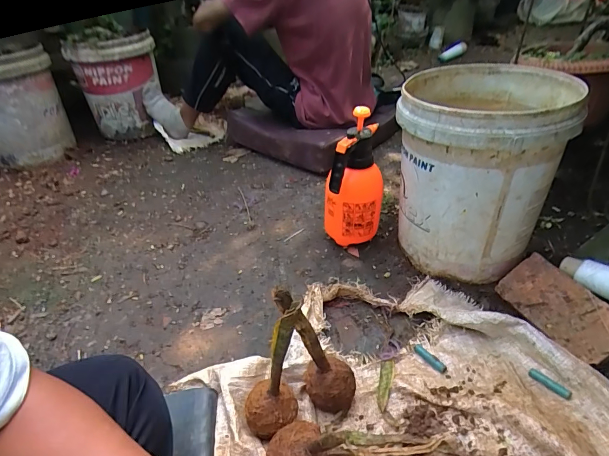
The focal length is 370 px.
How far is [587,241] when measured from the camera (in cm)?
80.8

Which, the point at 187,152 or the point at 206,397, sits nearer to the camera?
the point at 206,397

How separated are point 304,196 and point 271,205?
98 mm

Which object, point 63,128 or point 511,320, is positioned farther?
point 63,128

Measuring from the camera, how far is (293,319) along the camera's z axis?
42.8 centimetres

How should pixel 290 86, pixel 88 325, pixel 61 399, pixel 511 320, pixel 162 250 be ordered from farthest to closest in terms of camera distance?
pixel 290 86 → pixel 162 250 → pixel 88 325 → pixel 511 320 → pixel 61 399

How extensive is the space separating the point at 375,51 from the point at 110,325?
209.0 cm

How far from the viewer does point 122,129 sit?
139.0 cm

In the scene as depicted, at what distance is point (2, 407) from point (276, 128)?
117.5 centimetres

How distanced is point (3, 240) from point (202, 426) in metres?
0.816

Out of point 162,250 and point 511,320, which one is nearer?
point 511,320

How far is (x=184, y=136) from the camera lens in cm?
140.4

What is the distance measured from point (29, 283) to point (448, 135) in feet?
3.040

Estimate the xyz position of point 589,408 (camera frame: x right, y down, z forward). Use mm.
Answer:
(411, 261, 539)

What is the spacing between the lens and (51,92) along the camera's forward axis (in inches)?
48.25

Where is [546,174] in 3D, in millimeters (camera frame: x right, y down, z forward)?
(415, -91, 639)

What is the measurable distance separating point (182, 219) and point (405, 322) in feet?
2.115

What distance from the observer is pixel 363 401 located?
0.578 meters

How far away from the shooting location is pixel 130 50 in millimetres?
1270

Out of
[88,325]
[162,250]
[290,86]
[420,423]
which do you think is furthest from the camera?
[290,86]

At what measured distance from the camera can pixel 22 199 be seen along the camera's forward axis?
114.8cm

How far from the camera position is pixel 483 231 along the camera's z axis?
68.6cm

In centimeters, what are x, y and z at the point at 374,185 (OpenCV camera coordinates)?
(14.7, -8.9, 78.1)
